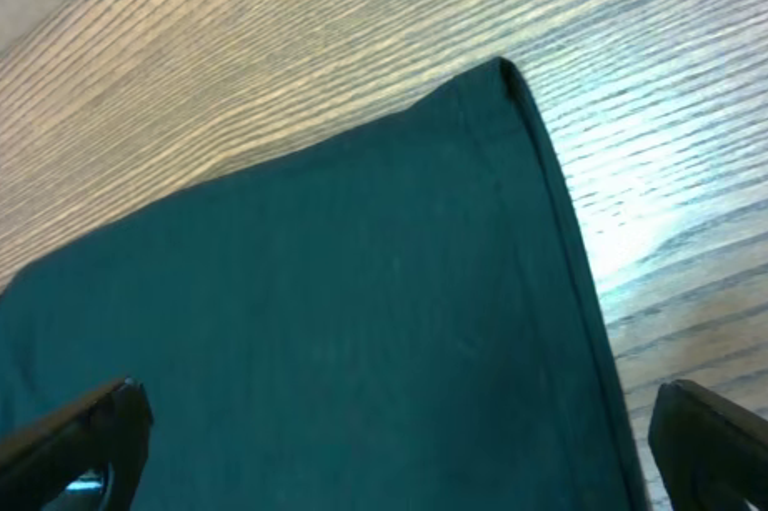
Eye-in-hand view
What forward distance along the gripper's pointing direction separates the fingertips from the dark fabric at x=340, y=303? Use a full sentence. Looking down the gripper's axis, the fingertips are behind the dark fabric at x=340, y=303 by 12.9 centimeters.
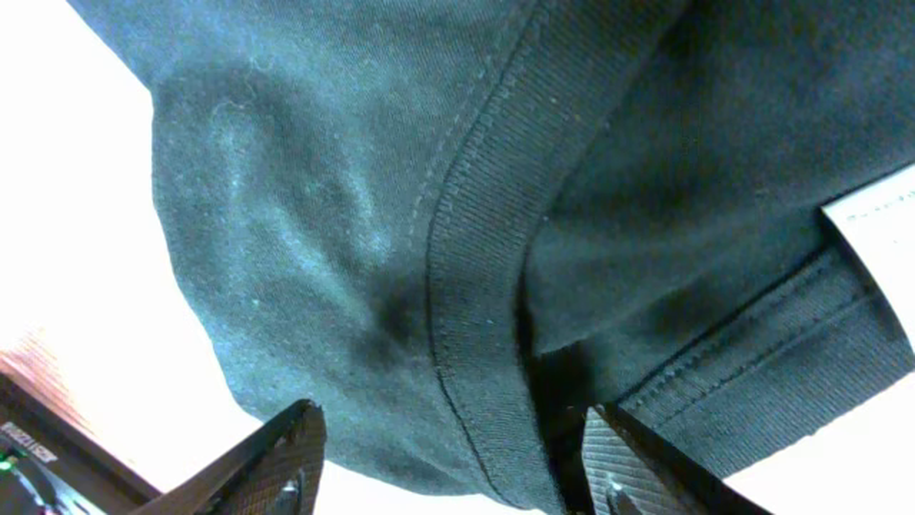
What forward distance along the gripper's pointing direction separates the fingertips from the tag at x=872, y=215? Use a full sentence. Looking down the gripper's axis, the fingertips are behind the tag at x=872, y=215 by 1.1 centimeters.
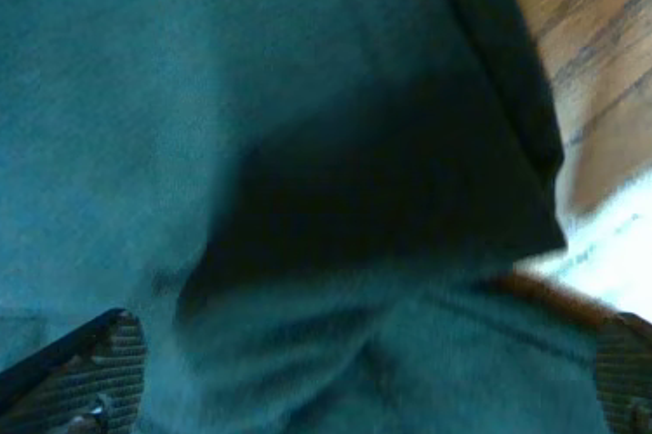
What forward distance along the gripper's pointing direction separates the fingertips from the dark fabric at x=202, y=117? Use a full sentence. Looking down the gripper's axis, the fingertips are behind the dark fabric at x=202, y=117 by 3.7 centimeters.
